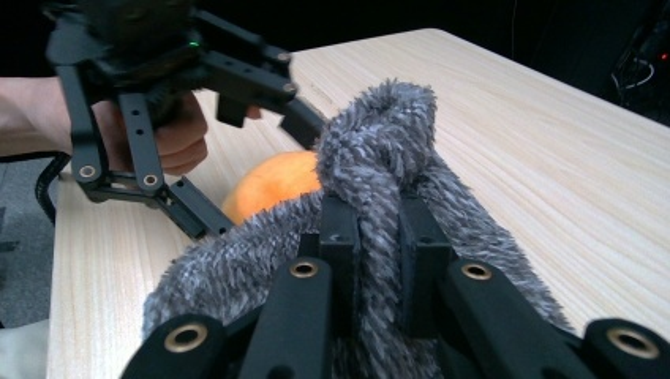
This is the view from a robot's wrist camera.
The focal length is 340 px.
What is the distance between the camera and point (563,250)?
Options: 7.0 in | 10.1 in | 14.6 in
10.1 in

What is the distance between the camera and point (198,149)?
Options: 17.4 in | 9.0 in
9.0 in

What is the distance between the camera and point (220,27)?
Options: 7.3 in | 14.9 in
7.3 in

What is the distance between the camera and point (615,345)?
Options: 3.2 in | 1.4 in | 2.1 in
2.1 in

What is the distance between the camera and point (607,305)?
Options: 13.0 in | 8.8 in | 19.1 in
8.8 in

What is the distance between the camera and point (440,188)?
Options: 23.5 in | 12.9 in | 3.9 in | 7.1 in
3.9 in

